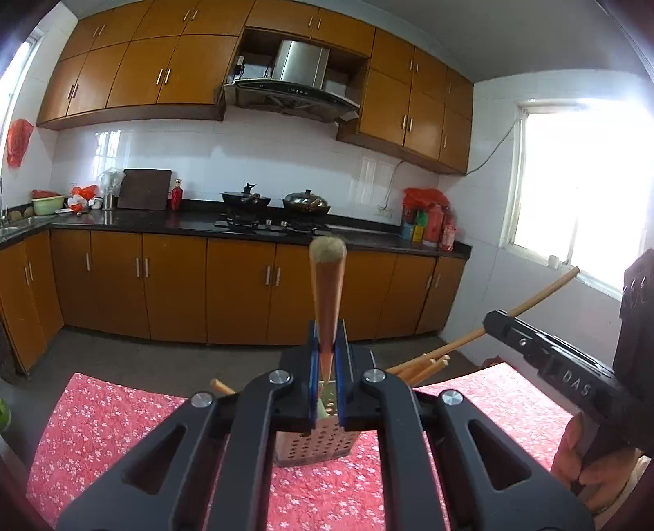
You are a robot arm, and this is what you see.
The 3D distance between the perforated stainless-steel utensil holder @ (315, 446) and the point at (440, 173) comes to eight feet.
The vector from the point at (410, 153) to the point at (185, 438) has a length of seven feet.
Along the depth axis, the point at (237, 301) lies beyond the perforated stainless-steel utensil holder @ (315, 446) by four feet.
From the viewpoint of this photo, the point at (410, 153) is six feet away.
